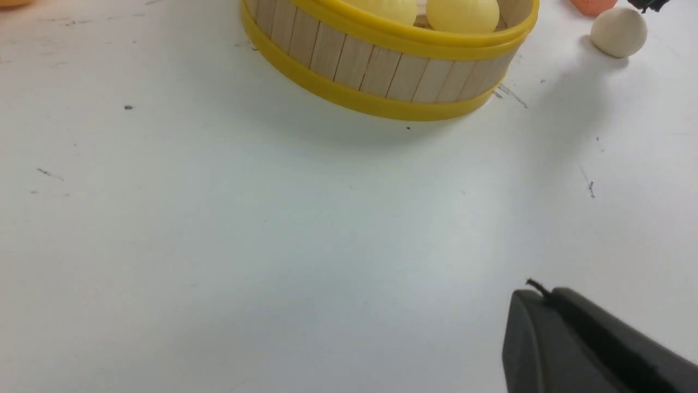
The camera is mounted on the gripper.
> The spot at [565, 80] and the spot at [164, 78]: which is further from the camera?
Looks like the spot at [565, 80].
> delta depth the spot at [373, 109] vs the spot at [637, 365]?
Something like 26cm.
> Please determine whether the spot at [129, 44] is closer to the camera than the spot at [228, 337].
Nope.
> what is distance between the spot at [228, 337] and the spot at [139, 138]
They're about 13cm apart.
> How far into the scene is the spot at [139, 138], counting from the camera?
About 28cm.
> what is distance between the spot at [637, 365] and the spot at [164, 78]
roughly 30cm
